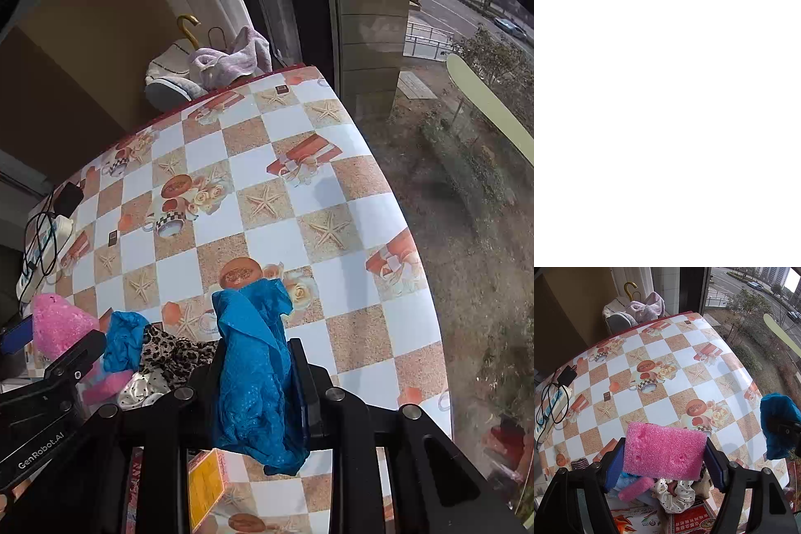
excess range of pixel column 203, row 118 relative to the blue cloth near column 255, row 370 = 11 in.
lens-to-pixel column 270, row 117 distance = 14 in.
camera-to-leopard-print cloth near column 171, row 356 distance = 9 in.
